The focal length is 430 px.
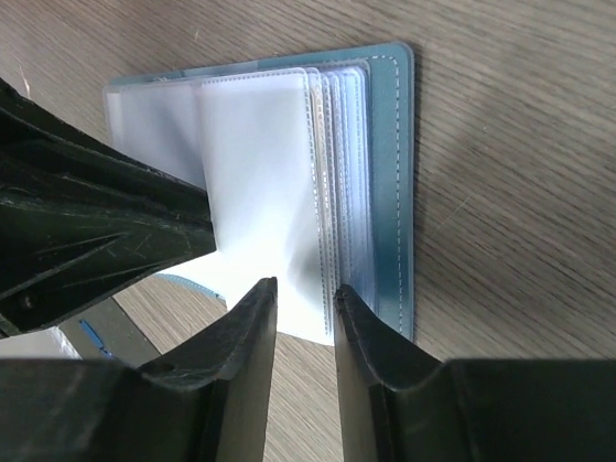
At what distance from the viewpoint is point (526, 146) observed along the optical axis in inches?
4.24

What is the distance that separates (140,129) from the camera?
0.635ft

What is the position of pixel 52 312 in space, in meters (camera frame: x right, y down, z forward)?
(-0.096, 0.031, 0.161)

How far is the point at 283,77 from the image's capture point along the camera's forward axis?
133 mm

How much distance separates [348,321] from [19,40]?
297 mm

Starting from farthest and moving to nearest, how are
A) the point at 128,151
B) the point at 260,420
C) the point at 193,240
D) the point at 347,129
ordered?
the point at 128,151 → the point at 193,240 → the point at 347,129 → the point at 260,420

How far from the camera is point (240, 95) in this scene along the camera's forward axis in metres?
0.145

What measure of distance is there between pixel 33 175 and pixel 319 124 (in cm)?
8.8

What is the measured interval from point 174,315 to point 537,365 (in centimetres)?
23.9

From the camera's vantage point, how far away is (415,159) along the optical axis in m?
0.128

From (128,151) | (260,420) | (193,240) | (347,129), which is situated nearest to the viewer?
(260,420)

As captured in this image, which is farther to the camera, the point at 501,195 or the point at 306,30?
the point at 306,30

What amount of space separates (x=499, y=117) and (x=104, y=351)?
1.071 ft

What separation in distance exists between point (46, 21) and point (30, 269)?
17.5cm

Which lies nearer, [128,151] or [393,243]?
[393,243]

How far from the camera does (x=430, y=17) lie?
0.374ft

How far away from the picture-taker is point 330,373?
17.9cm

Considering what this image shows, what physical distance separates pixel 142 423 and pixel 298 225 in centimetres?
11.0

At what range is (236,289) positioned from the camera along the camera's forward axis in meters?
0.181

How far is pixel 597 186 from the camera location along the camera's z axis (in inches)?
3.95

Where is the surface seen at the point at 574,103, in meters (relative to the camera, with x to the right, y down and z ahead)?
(0.062, -0.030, 0.099)

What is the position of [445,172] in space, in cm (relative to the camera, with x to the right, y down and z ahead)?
(3.9, -1.7, 12.3)
